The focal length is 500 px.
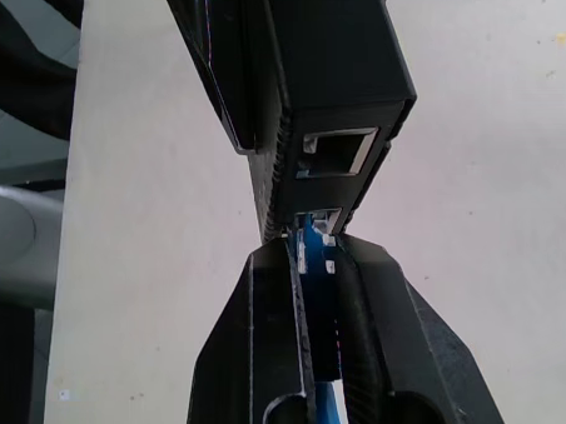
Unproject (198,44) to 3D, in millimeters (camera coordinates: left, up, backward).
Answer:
(15, 29, -85)

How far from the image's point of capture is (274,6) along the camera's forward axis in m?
0.070

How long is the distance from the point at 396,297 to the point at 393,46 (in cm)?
3.6

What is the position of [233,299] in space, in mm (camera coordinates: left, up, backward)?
(8, -13, -75)

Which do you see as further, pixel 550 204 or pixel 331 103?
pixel 550 204

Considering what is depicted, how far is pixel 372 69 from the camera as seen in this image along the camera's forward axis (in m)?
0.067

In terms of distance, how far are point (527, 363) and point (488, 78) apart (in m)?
0.128

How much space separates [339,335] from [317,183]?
0.082ft

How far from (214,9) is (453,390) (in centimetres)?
6.8

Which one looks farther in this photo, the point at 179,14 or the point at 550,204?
the point at 550,204

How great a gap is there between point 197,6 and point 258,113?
2.1cm

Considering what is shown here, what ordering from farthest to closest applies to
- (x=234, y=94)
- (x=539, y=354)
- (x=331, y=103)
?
(x=539, y=354)
(x=234, y=94)
(x=331, y=103)

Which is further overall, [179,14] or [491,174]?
[491,174]

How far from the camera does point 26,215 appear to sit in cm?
34.2

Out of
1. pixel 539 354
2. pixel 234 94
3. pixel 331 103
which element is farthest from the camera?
pixel 539 354

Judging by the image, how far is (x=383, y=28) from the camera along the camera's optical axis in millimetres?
69

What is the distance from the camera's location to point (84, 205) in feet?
0.741

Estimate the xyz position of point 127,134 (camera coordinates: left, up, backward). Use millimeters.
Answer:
(74, 37, -233)

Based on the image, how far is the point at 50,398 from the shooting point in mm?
200

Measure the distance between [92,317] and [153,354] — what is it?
33 mm

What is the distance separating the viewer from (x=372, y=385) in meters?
0.061

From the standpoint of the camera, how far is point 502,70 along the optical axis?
233mm

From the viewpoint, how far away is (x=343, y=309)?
77 mm
